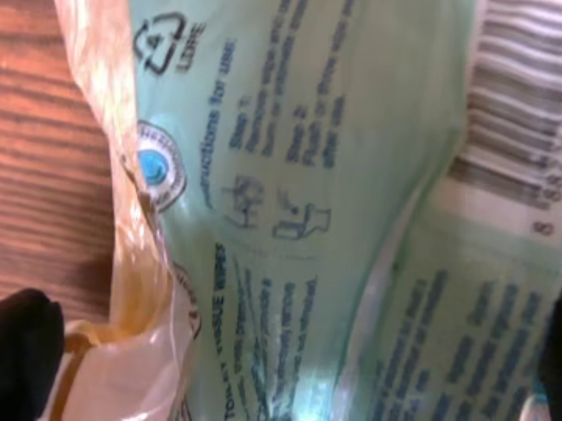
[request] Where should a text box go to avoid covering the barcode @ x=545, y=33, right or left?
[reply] left
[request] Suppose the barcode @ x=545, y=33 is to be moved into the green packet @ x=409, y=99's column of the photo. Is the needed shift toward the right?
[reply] no
